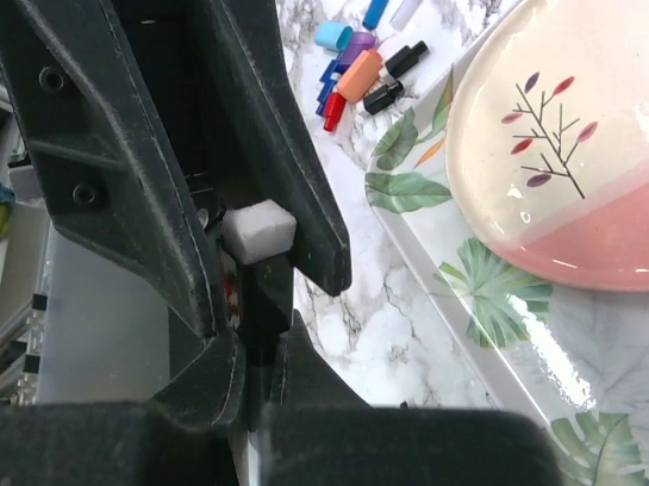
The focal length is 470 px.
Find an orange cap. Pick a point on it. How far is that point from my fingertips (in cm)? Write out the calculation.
Where the fingertips would meet: at (268, 319), depth ≈ 14.9 cm
Orange cap: at (360, 76), depth ≈ 39.3 cm
Ahead = object depth − fingertip depth = 39.3 − 14.9 = 24.4 cm
Right of the fingertips ≈ 6.7 cm
Down from the fingertips ≈ -17.2 cm
Total distance = √(ahead² + right² + down²) = √(24.4² + 6.7² + (-17.2)²) = 30.6 cm
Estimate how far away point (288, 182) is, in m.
0.094
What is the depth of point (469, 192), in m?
0.293
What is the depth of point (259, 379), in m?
0.096
